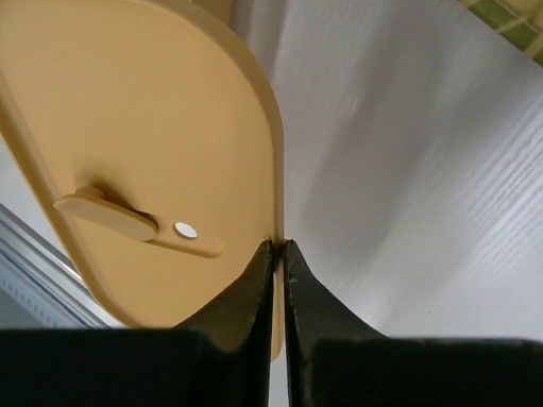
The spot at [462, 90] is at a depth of 19 cm.
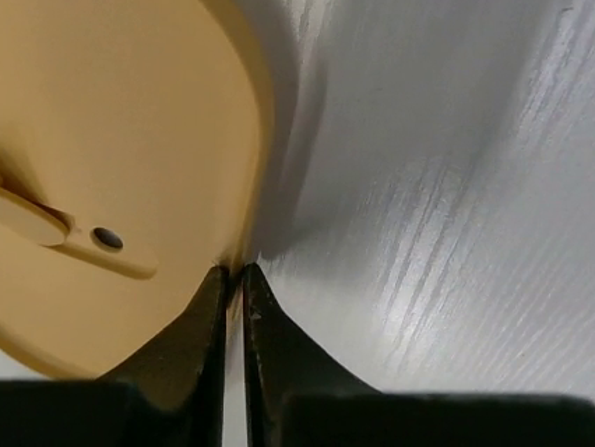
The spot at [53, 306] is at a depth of 19 cm.
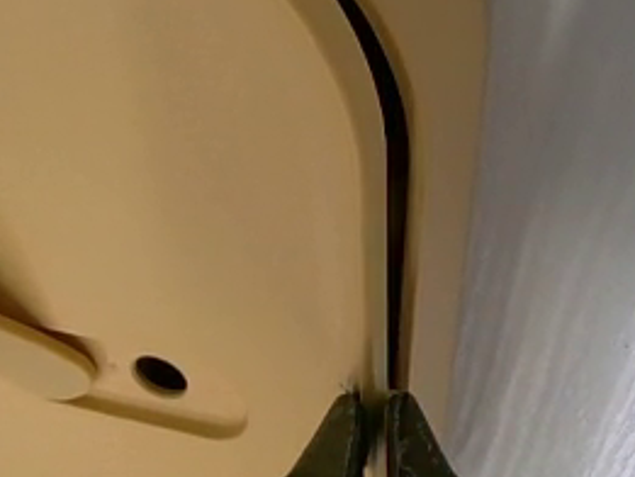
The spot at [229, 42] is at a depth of 11 cm.
